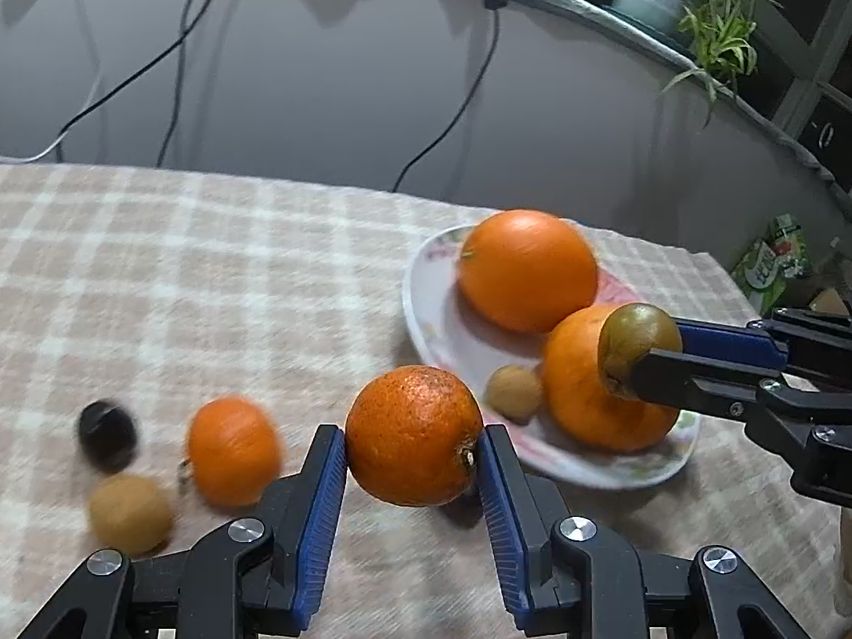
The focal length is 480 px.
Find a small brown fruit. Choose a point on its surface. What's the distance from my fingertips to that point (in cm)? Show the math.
Where the fingertips would meet: at (411, 439), depth ≈ 13.1 cm
Small brown fruit: at (514, 391), depth ≈ 20.7 cm
Ahead = object depth - fingertip depth = 20.7 - 13.1 = 7.6 cm
Right of the fingertips ≈ 4.5 cm
Down from the fingertips ≈ 0.0 cm
Straight-line distance = sqrt(ahead^2 + right^2 + down^2) = sqrt(7.6^2 + 4.5^2 + 0.0^2) = 8.8 cm
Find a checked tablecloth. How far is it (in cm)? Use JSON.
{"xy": [30, 279], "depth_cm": 18.4}
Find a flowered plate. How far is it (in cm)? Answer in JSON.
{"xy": [431, 303], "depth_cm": 23.2}
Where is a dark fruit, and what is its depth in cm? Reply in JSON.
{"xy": [106, 435], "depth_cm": 13.8}
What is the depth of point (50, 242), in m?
0.204
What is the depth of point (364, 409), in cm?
11.7
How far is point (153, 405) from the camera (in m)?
0.170
